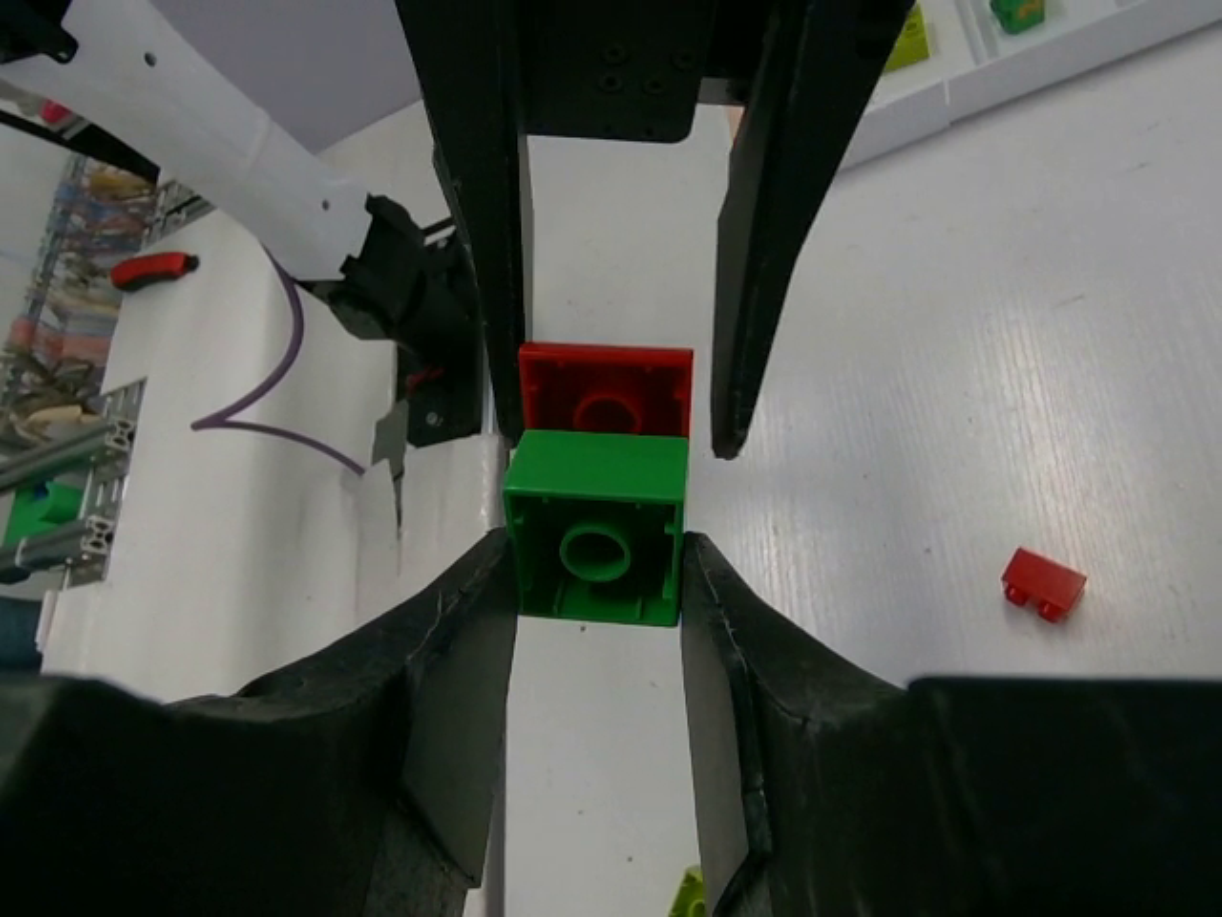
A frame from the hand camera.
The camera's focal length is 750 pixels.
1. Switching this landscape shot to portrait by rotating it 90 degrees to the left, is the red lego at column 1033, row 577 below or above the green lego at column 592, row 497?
Above
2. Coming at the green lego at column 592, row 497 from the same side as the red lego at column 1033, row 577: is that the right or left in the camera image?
Right
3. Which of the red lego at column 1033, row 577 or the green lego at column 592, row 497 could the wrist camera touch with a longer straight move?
The red lego
